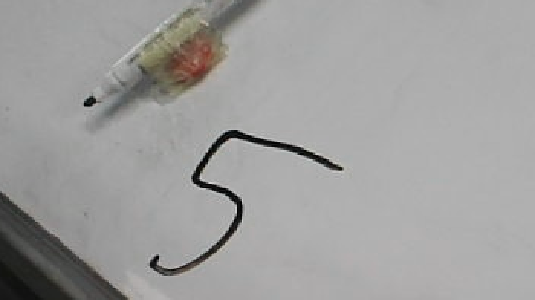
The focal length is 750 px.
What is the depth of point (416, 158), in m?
0.36
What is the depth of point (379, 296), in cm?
34.5
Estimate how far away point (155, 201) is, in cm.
41.0
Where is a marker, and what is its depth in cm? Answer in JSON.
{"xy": [184, 48], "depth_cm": 42.5}
